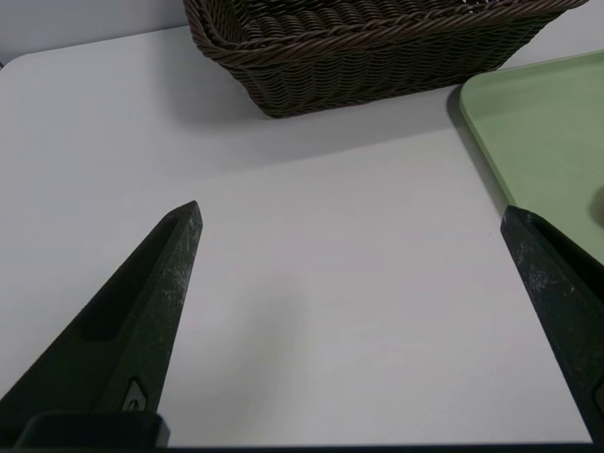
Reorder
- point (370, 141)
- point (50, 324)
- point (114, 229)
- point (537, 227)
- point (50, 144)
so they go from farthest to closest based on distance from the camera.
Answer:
point (50, 144), point (370, 141), point (114, 229), point (50, 324), point (537, 227)

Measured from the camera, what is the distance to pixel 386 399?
24.6 cm

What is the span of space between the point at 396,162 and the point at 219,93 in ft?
0.597

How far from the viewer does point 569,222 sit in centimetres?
29.1

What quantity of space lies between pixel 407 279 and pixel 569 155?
0.178m

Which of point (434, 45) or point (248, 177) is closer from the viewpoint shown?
point (434, 45)

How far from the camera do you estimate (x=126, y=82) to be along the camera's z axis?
410 mm

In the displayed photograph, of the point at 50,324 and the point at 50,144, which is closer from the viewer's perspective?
the point at 50,324

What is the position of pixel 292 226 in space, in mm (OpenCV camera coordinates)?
(-7, 0, 312)

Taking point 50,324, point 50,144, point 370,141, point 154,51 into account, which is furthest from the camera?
point 154,51

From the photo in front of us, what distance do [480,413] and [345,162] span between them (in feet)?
0.680

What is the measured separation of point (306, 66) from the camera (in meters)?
0.296

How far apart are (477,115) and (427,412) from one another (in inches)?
9.80

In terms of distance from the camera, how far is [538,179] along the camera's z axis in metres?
0.311

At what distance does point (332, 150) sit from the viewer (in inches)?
13.60

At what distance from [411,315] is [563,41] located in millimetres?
331

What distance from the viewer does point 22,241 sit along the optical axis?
32.7cm

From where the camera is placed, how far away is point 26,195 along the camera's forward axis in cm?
35.0

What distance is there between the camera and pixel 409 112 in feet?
1.178

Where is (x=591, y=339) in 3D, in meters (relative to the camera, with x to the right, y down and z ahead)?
(0.059, 0.023, 0.079)

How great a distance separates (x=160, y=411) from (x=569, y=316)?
0.243 metres

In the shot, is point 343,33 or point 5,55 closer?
point 343,33

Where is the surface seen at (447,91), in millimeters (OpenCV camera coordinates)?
(135, -125, 368)
